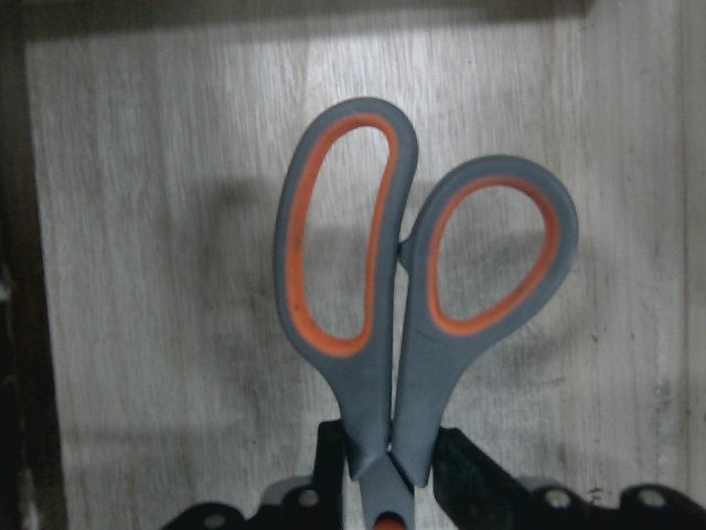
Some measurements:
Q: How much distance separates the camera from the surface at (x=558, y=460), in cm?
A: 20.2 cm.
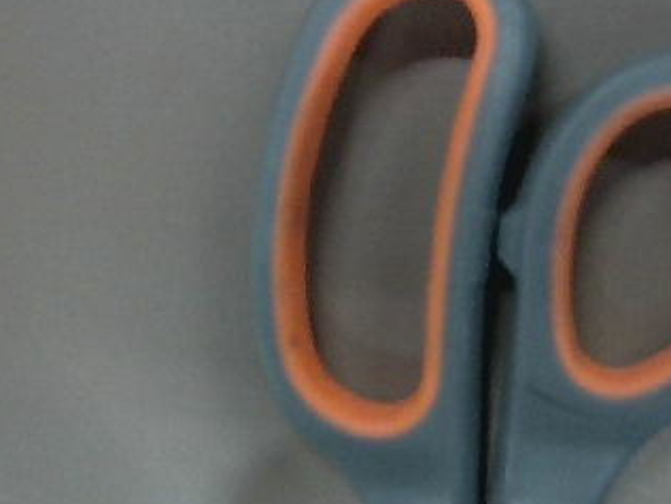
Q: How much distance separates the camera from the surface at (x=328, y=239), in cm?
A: 14.8 cm.
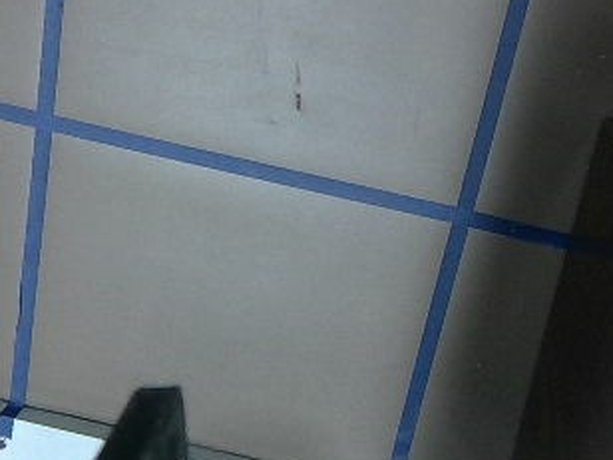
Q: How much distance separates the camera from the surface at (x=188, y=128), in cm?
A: 51.6 cm.
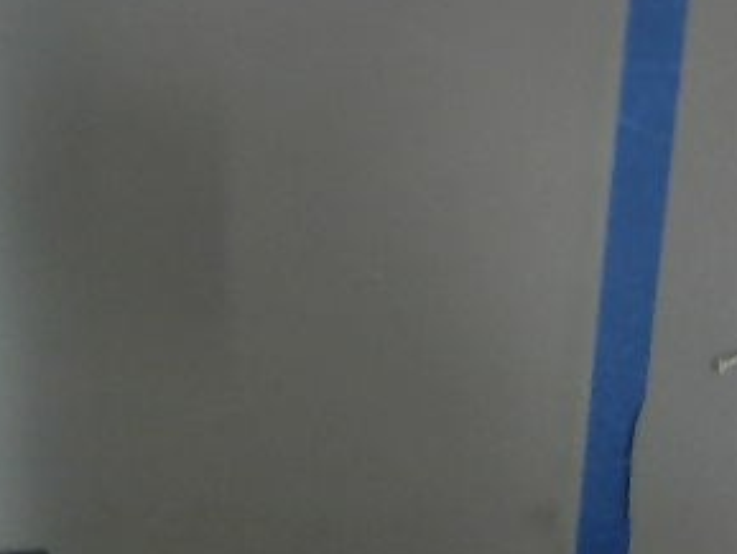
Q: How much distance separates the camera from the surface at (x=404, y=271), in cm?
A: 21.0 cm.
